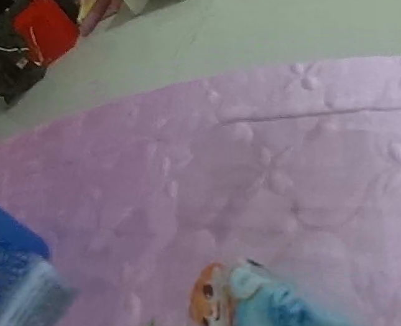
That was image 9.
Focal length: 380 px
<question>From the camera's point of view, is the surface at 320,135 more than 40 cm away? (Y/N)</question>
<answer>N</answer>
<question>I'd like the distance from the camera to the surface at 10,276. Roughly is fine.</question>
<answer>~23 cm</answer>
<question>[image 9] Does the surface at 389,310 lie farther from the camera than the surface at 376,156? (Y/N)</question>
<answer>N</answer>
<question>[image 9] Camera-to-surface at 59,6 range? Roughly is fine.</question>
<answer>~171 cm</answer>
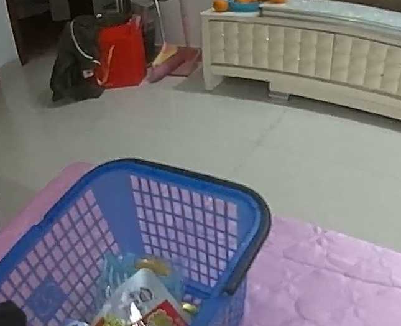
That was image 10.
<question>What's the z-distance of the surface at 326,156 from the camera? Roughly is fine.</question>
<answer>~125 cm</answer>
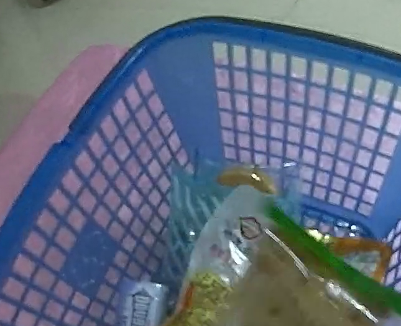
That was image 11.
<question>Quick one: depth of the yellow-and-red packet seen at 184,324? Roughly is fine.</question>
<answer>~18 cm</answer>
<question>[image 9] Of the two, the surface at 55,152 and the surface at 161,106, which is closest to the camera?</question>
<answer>The surface at 161,106</answer>
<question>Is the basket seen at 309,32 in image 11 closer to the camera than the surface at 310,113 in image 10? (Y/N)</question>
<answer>Y</answer>
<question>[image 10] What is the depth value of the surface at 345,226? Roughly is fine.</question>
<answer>~99 cm</answer>
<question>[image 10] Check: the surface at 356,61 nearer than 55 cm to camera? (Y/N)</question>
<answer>N</answer>
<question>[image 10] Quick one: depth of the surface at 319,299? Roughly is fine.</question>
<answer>~34 cm</answer>
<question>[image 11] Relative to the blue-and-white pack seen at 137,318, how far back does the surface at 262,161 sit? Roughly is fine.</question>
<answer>~5 cm</answer>
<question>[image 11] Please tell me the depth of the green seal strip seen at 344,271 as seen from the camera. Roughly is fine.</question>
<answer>~17 cm</answer>
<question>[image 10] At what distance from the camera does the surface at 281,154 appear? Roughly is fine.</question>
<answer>~128 cm</answer>
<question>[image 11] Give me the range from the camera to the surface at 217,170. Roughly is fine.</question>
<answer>~26 cm</answer>
